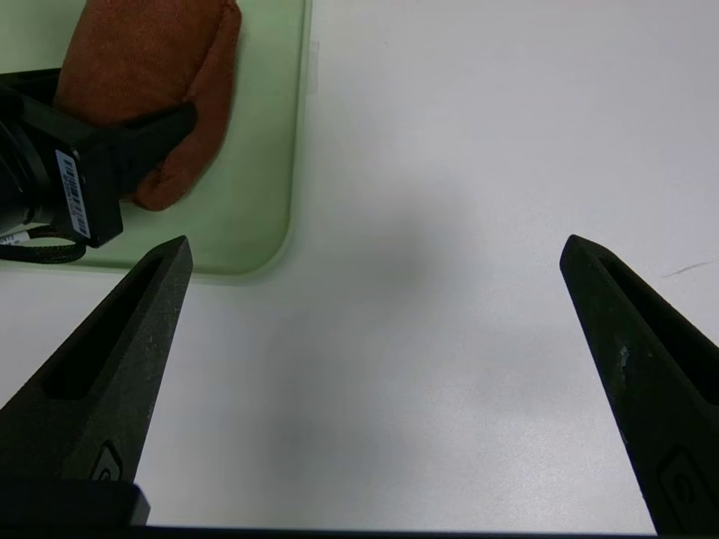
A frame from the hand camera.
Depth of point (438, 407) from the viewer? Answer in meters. 0.251 m
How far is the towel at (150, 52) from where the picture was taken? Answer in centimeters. 22.2 cm
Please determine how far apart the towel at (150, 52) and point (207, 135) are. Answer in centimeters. 4.8 cm
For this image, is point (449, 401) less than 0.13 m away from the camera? no
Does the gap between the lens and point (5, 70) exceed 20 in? no
